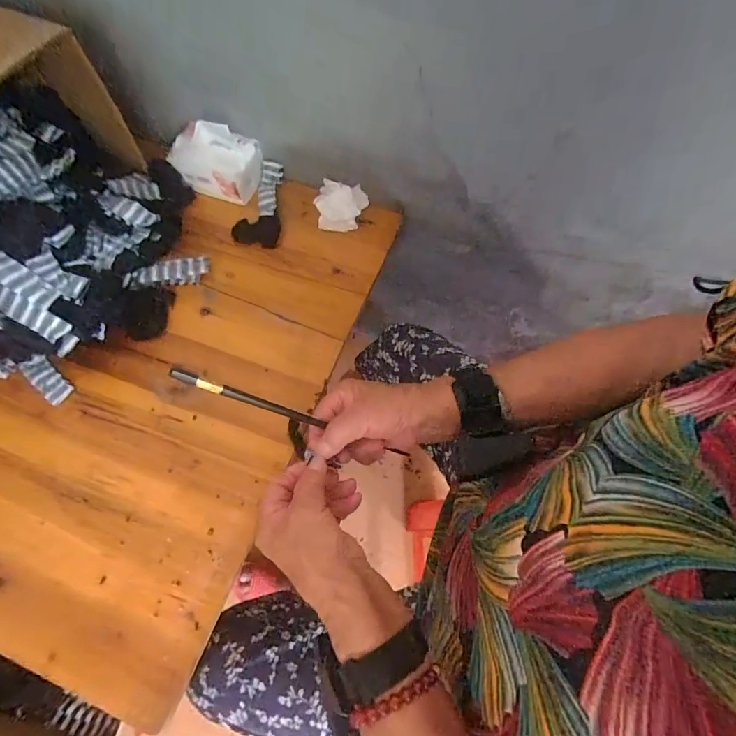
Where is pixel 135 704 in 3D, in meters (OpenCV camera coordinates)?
(-0.234, 0.340, 0.422)

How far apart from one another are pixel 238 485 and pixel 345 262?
36.7cm

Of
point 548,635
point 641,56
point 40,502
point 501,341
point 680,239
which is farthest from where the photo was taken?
point 501,341

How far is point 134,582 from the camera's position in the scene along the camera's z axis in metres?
0.47

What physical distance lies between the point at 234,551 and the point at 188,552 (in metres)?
0.05

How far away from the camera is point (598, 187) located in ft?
1.83

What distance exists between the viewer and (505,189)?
0.60m

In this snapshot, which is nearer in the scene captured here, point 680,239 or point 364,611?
point 364,611

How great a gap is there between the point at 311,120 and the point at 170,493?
563 mm

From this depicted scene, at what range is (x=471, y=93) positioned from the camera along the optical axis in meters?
0.49

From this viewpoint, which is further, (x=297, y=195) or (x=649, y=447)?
(x=297, y=195)

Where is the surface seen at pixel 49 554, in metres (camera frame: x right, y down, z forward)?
(-0.368, 0.215, 0.483)

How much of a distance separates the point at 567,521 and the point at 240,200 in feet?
2.19

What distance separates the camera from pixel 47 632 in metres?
0.45

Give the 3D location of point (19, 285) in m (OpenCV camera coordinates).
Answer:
(-0.426, -0.101, 0.512)

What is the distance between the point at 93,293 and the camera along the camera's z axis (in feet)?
1.93

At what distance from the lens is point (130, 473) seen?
20.63 inches

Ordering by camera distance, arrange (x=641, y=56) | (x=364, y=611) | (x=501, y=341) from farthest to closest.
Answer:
(x=501, y=341) → (x=641, y=56) → (x=364, y=611)

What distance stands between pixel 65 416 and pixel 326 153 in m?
0.54

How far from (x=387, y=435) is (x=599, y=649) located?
207 mm

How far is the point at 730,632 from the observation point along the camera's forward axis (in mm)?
153

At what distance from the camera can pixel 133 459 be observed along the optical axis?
0.53m

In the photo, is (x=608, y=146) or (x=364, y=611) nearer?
(x=364, y=611)
